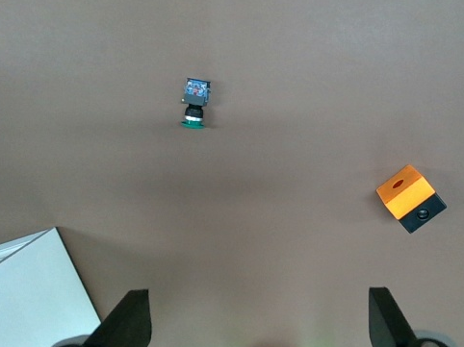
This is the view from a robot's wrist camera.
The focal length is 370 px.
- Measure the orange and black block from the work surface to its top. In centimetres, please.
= 7.5
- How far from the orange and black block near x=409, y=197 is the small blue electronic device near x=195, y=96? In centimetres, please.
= 36.5
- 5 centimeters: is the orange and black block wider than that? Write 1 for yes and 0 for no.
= 1
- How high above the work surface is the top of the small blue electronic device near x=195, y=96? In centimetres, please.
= 3.4
